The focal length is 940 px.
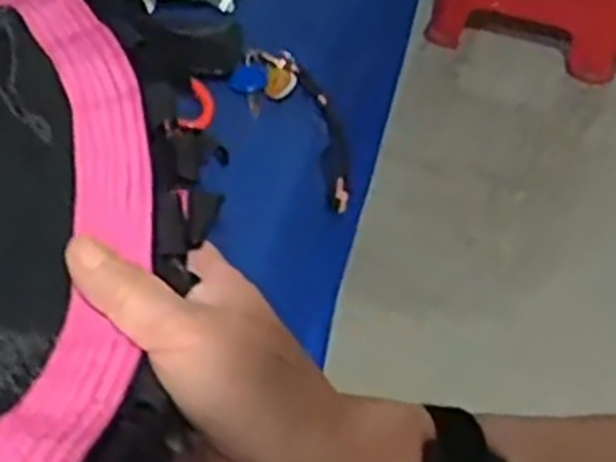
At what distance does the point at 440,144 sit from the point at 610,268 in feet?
1.246

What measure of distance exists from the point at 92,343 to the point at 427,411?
139mm

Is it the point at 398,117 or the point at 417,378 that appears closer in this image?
the point at 417,378

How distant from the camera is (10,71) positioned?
1.683 feet

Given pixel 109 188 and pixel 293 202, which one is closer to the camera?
pixel 109 188

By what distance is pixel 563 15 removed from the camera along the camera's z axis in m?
1.980

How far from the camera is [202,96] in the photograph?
0.727 m

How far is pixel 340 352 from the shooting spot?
4.906 ft

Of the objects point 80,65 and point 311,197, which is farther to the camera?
point 311,197

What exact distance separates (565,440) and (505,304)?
1255 mm

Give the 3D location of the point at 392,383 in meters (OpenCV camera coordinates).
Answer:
(0.131, 0.239, 1.503)

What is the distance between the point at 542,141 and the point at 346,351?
0.603 m

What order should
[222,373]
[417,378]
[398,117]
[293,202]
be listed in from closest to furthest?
[222,373], [293,202], [417,378], [398,117]

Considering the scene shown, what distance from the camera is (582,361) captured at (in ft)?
5.218

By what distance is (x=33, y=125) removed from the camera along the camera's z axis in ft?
1.556

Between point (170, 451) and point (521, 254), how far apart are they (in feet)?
4.504

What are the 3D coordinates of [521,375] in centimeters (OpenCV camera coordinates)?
(34.0, 23.1, 155.1)

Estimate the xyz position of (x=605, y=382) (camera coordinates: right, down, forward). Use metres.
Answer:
(0.472, 0.240, 1.556)

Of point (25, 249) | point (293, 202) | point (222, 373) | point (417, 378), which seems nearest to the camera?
point (222, 373)

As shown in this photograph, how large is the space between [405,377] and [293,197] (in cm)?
83.9

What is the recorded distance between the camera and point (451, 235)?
168.1 centimetres

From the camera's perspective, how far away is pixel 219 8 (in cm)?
81.4

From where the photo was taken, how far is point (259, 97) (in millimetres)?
734
